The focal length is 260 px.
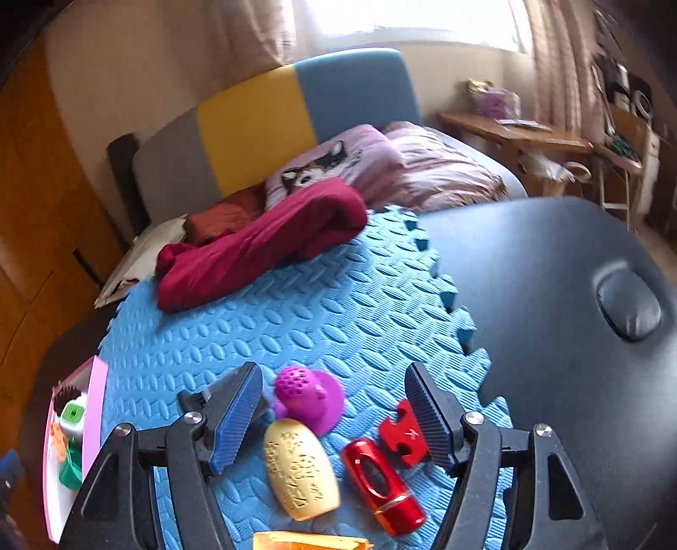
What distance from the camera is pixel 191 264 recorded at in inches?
13.05

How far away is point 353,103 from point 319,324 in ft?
2.552

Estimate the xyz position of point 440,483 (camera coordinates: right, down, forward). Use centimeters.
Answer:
(7.0, 12.2, 12.5)

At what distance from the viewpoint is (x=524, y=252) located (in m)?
0.254

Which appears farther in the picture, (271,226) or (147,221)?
(147,221)

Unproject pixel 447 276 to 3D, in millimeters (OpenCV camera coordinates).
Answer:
(118, -20, 249)

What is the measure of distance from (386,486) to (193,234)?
59.3cm

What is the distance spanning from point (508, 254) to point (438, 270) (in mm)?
97

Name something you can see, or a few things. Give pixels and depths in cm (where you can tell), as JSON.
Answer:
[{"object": "purple perforated toy", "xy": [303, 396], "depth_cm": 16.0}, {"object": "dark red cloth", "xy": [262, 246], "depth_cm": 29.0}, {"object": "red cylinder", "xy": [381, 487], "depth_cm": 11.7}, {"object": "red flat clip", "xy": [402, 434], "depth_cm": 14.4}, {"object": "black padded table", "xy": [571, 339]}]

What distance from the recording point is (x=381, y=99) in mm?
663

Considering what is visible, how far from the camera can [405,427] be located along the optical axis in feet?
0.482

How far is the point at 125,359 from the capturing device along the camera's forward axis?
0.283 meters

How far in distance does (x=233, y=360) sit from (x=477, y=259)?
28.6 cm

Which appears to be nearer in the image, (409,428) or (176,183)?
(409,428)

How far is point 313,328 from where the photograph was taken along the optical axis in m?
0.245

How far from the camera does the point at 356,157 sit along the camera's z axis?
51.8 centimetres

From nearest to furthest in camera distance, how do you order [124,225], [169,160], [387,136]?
[387,136]
[169,160]
[124,225]

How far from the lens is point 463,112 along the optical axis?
84.7 cm
